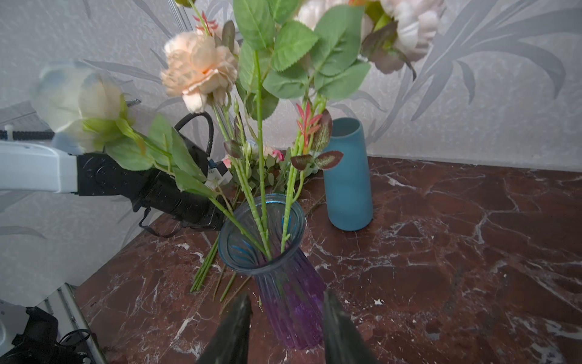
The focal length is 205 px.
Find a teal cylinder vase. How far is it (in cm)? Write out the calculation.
Position in the image: (346, 176)
Edge pixels: (323, 177), (369, 171)
Span in the image = √((369 − 323)² + (177 − 171)²) = 46 px
Real span ≈ 8.4 cm
Depth = focal length × real span ÷ span in the image = 205 × 8.4 ÷ 46 = 37.4 cm
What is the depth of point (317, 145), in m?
0.202
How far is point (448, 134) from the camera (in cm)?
52.9
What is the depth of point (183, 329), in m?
0.396
